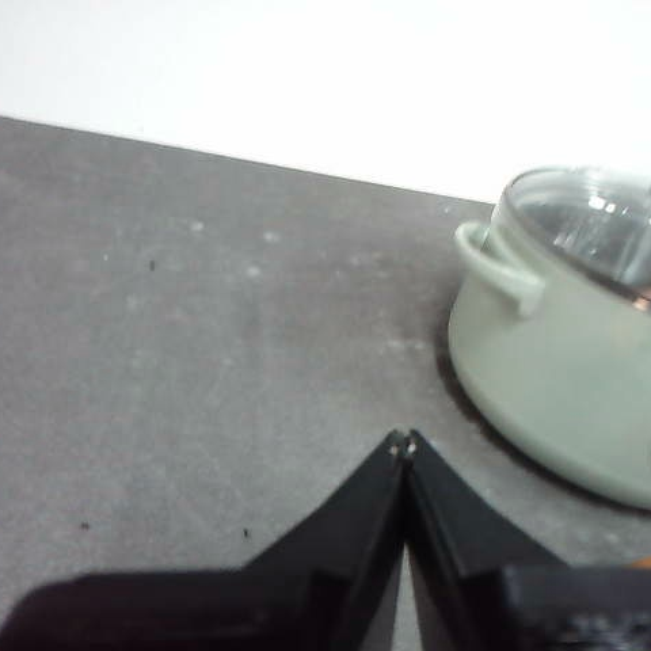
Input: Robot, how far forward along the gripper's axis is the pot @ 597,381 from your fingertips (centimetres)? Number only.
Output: 18.7
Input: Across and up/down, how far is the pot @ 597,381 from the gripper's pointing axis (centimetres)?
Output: right: 10.5 and down: 7.3
